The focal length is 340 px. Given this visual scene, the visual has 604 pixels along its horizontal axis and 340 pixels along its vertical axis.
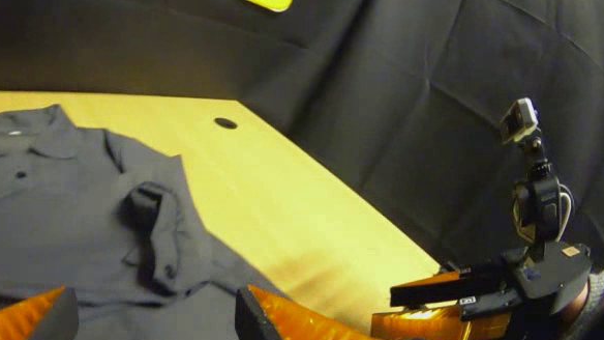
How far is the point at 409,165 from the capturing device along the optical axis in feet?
3.004

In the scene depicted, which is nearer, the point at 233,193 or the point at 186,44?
the point at 233,193

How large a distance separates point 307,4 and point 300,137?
415mm

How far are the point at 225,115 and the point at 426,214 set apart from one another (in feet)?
2.124

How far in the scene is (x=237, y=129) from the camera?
705 millimetres

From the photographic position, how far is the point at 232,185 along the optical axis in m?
0.522

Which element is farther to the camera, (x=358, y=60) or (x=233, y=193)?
(x=358, y=60)

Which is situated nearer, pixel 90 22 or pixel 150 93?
pixel 90 22

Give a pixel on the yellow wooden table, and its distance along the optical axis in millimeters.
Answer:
[305, 201], 587 millimeters

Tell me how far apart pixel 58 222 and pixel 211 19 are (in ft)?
1.760

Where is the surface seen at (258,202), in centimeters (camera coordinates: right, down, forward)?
(-6.7, 5.7, 51.5)

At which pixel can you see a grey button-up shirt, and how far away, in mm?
(16, 214), 228 mm

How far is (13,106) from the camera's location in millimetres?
386

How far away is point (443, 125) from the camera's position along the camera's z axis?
0.865 m

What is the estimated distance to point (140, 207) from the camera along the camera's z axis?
282 millimetres

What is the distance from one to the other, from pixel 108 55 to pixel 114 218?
15.28 inches

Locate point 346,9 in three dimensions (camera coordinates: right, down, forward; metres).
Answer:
(0.164, -0.473, 0.816)

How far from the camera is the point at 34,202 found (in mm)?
257

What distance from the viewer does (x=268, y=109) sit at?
91.4 centimetres
